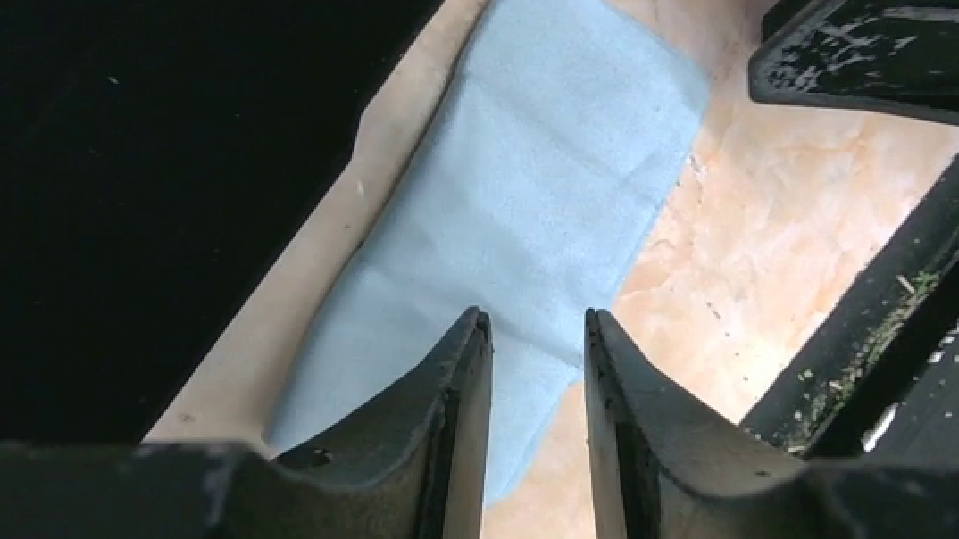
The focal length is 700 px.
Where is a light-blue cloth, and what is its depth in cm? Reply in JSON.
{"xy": [538, 182], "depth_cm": 18.1}
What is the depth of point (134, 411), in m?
0.123
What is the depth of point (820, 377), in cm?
23.9
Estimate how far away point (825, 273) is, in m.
0.215
